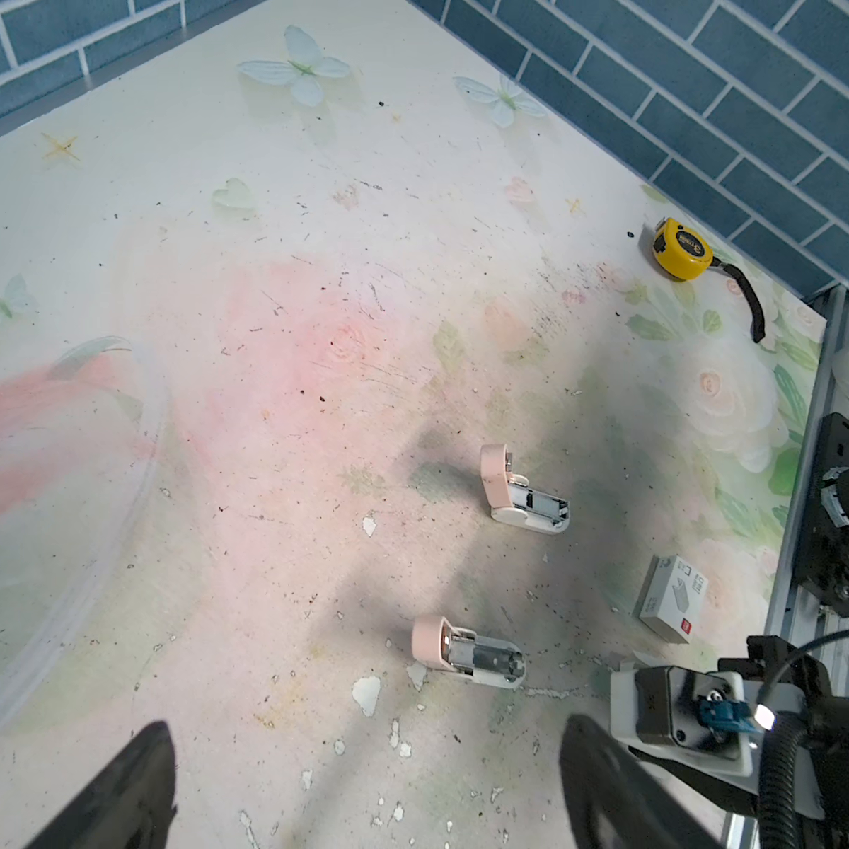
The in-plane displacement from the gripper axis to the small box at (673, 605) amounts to 9.1 inches to the right and 6.3 inches down.
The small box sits 13.8 inches from the camera.
